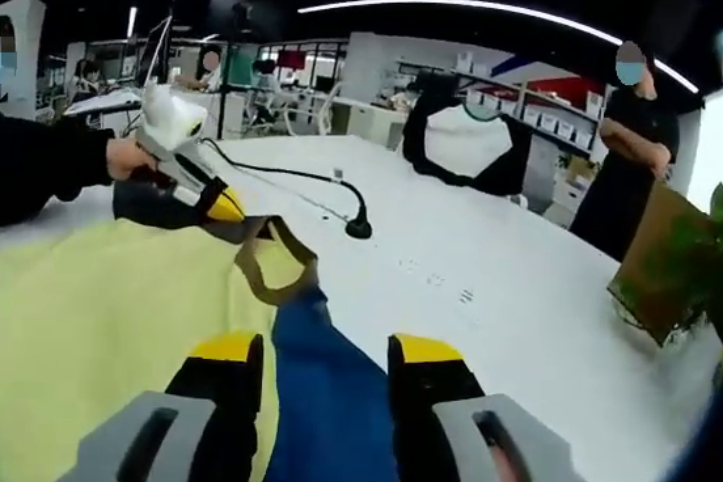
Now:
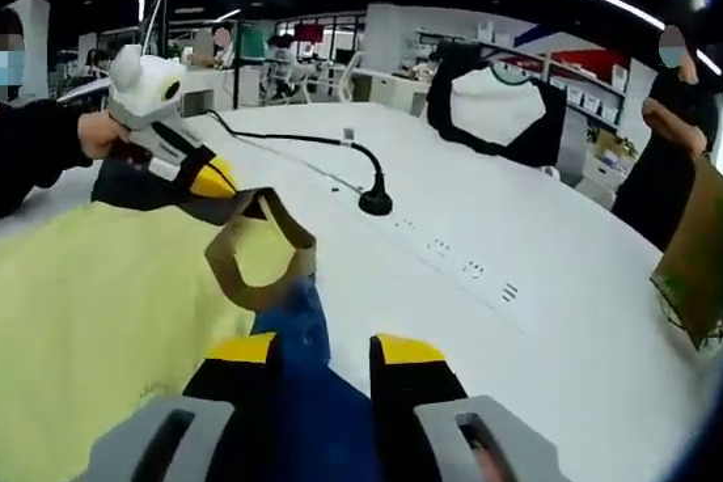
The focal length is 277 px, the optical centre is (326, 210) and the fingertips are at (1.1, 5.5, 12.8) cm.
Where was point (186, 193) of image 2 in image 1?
[204, 216]
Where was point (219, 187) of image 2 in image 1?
[231, 212]
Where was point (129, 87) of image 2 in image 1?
[160, 123]
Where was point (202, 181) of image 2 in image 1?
[217, 207]
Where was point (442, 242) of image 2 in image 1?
[411, 260]
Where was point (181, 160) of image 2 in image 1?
[201, 189]
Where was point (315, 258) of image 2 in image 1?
[316, 268]
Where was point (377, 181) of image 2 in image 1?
[361, 212]
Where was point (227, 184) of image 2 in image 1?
[237, 209]
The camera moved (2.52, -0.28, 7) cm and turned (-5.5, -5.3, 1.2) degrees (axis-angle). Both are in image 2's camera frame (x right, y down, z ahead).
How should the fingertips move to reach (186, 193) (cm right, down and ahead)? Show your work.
In image 1: (204, 216)
Lens distortion: too large to triangulate
Depth by eye ≈ 26.3 cm
Right of the camera ≈ -14.6 cm
Down from the camera ≈ -1.8 cm
Offset = (right, down, depth) - fingertips = (-14.6, -1.8, 26.3) - (1.1, 5.5, 12.8) = (-15.7, -7.3, 13.5) cm
Between the fingers? no
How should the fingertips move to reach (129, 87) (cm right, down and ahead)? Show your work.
In image 1: (160, 123)
Lens distortion: too large to triangulate
Depth by eye ≈ 19.1 cm
Right of the camera ≈ -18.4 cm
Down from the camera ≈ -11.6 cm
Offset = (right, down, depth) - fingertips = (-18.4, -11.6, 19.1) - (1.1, 5.5, 12.8) = (-19.5, -17.1, 6.3) cm
Between the fingers? no
